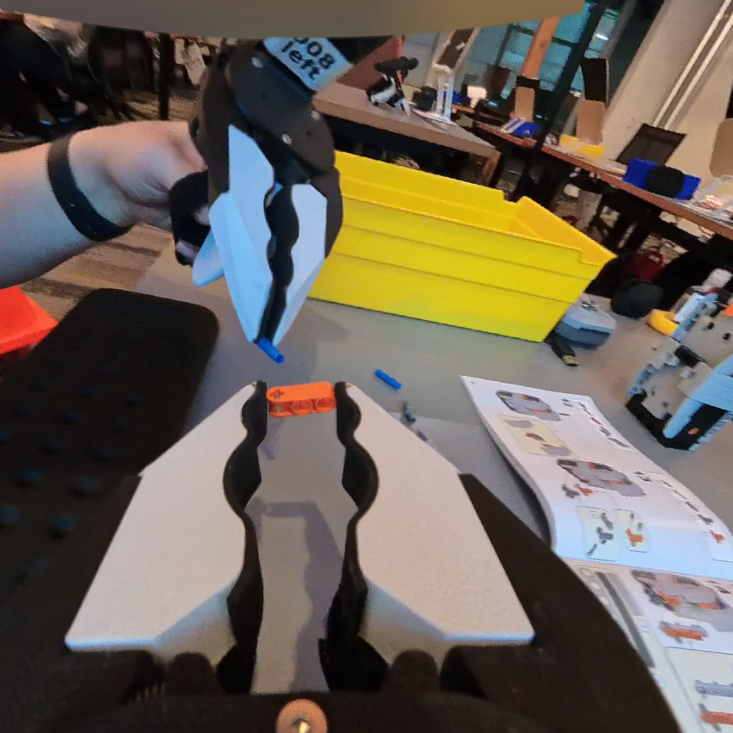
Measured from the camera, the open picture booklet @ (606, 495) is 286 millimetres away.
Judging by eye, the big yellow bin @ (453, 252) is 432 millimetres from the camera.
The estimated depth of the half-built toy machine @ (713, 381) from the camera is 358 millimetres.
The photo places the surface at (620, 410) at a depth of 432 millimetres.
